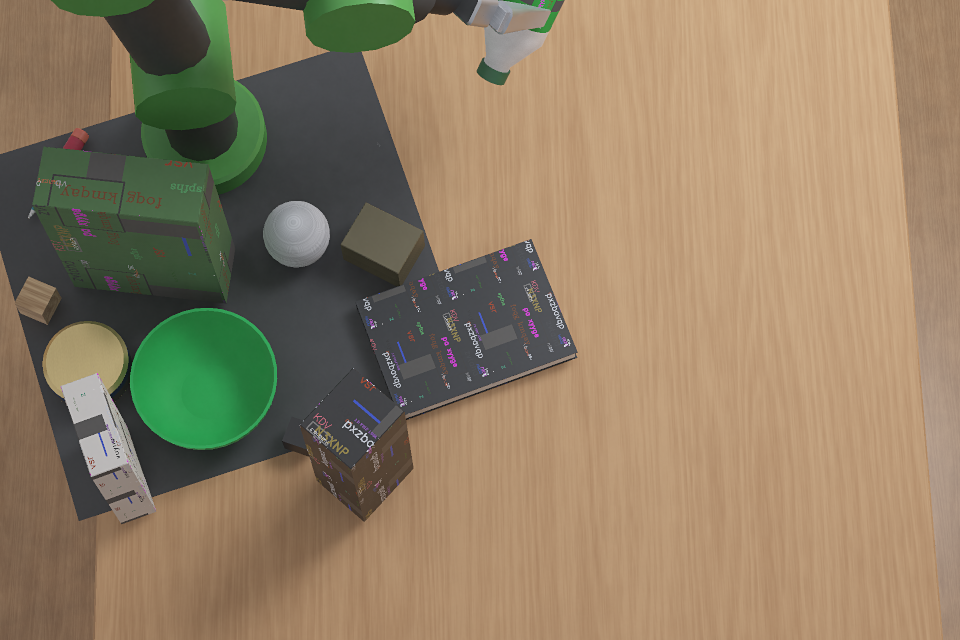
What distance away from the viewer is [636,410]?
2.39m

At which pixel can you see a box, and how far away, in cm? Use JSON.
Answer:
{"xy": [135, 224], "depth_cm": 224.3}

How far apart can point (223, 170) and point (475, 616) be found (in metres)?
0.52

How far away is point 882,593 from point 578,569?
0.29 meters

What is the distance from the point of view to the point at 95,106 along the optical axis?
3.35 meters

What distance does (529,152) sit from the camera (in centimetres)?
248.1

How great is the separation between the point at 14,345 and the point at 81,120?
0.34 metres

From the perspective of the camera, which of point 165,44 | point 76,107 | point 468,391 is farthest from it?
point 76,107

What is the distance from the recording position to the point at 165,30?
2170mm

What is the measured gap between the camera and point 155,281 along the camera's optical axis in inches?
94.24

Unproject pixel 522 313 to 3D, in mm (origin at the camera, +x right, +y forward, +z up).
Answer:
(42, 2405, 6)

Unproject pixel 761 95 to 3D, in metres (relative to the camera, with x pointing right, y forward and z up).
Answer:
(0.291, 2.498, 0.232)

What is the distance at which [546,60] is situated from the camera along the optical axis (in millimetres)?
2514

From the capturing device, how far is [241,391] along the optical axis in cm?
239.8

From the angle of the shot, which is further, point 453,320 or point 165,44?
point 453,320

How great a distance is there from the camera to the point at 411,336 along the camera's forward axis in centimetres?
239.9

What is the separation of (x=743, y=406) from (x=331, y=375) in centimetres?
41.1

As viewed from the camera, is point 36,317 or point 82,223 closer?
point 82,223
